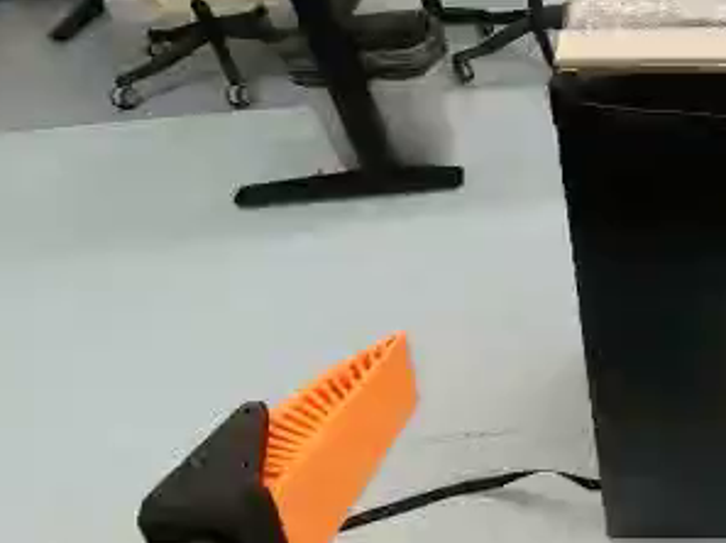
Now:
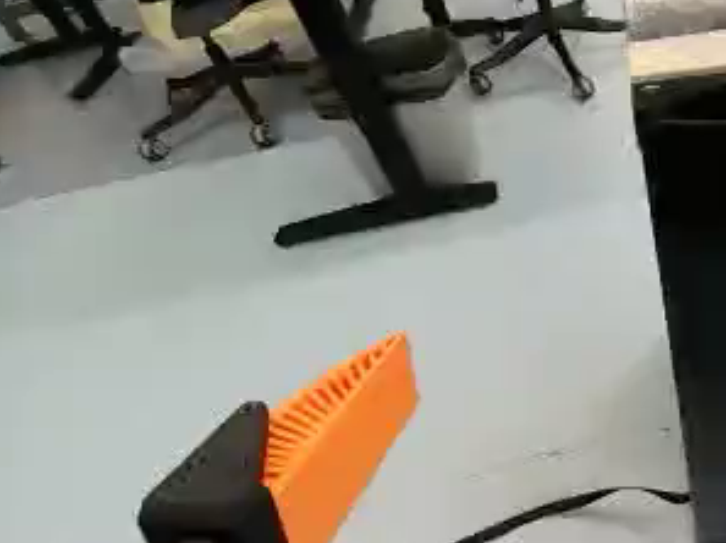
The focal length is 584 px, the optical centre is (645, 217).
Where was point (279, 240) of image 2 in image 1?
[239, 201]
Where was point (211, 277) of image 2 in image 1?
[166, 228]
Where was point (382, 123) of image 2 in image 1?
[357, 97]
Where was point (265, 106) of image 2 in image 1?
[243, 67]
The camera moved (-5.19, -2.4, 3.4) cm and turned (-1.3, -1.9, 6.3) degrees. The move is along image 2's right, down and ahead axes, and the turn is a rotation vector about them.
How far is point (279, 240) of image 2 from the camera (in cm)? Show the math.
In image 1: (239, 201)
Lens distortion: small
Without the rotation = (239, 201) rotated by (1.3, 1.9, -6.3) degrees = (267, 231)
Shift in x = 267 − 279 = -12 px
Pixels from centre = 267 − 645 = -378 px
Depth = (focal length × move right − pixels from centre × move ahead) ÷ shift = (584 × (-5.19) − (-378) × 3.4) ÷ (-12) = (-3030.96 − (-1285.2)) ÷ (-12) = -1745.76 ÷ (-12) = 145.5 cm
